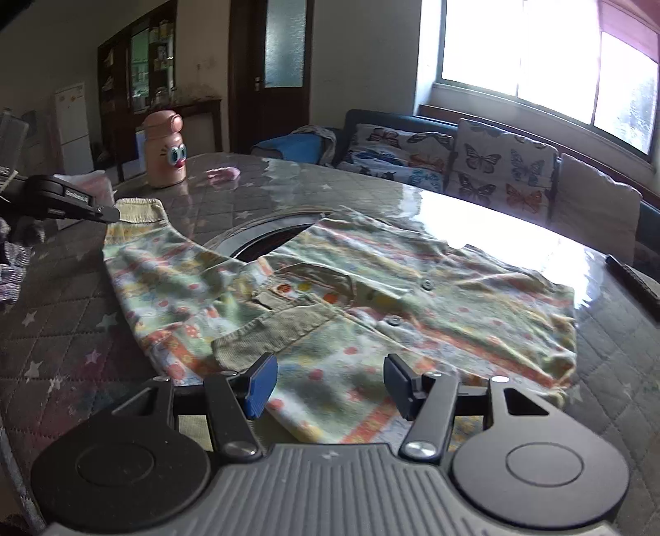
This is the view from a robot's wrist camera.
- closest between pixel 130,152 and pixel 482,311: Pixel 482,311.
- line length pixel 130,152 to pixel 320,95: 306.1 centimetres.
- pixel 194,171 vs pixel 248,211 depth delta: 18.0 centimetres.
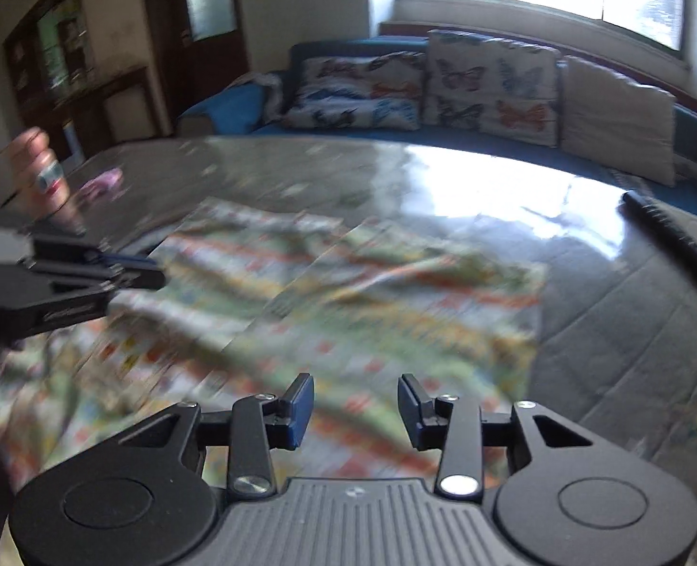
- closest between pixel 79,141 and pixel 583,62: Pixel 583,62.
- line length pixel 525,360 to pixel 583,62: 165.5 centimetres.
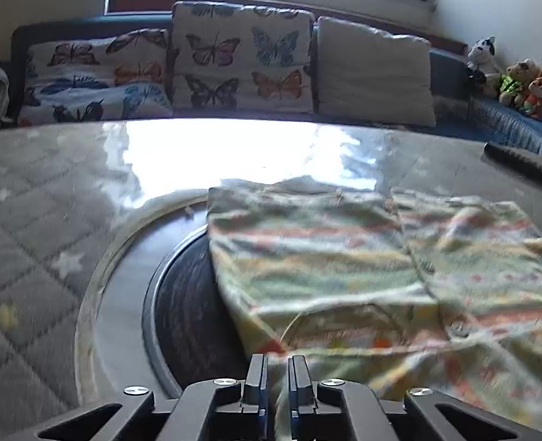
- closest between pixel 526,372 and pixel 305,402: Pixel 305,402.
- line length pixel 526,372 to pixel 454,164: 38.4 centimetres.
